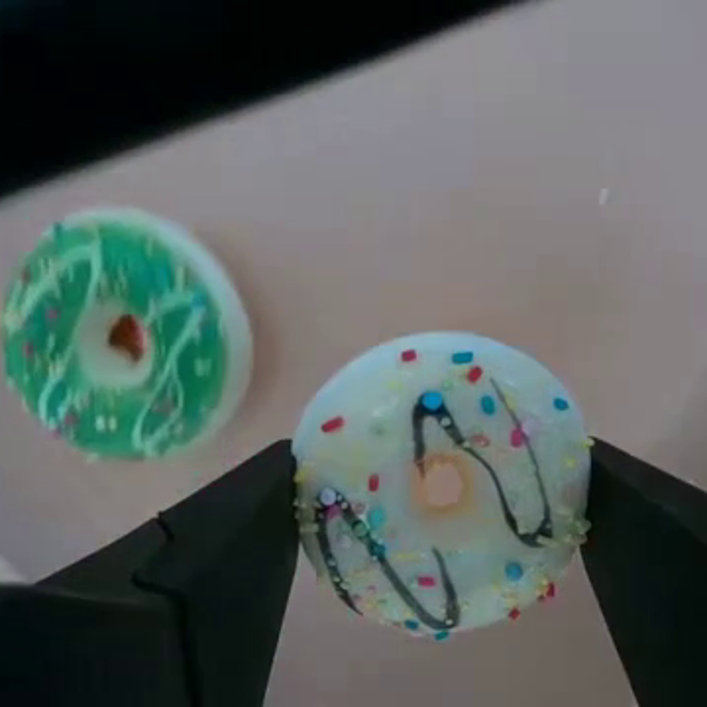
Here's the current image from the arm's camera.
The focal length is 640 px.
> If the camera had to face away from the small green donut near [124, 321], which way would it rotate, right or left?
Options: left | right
right
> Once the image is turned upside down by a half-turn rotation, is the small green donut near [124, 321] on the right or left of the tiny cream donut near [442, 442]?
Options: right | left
right
